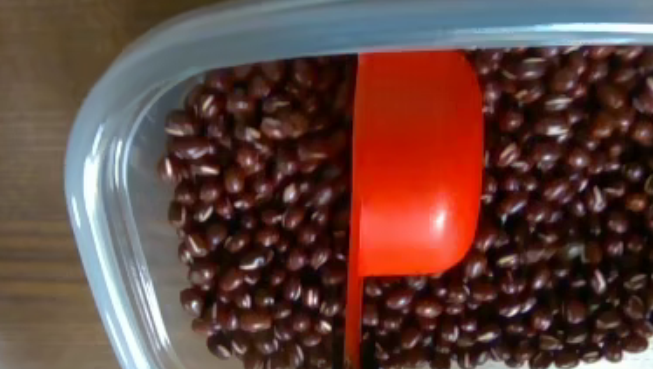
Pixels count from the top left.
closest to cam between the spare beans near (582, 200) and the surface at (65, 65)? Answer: The spare beans near (582, 200) is nearer.
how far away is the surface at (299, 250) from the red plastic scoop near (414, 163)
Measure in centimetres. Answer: Roughly 4.8cm.
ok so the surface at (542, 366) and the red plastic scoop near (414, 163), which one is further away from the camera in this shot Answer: The farther one is the surface at (542, 366).
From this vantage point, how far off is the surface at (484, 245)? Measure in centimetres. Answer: Approximately 14.4cm.
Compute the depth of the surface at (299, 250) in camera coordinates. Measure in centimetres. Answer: I'd estimate 15.2cm.
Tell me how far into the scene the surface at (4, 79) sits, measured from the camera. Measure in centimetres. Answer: About 19.5cm.
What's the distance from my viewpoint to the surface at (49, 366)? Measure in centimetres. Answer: 25.0cm, roughly.
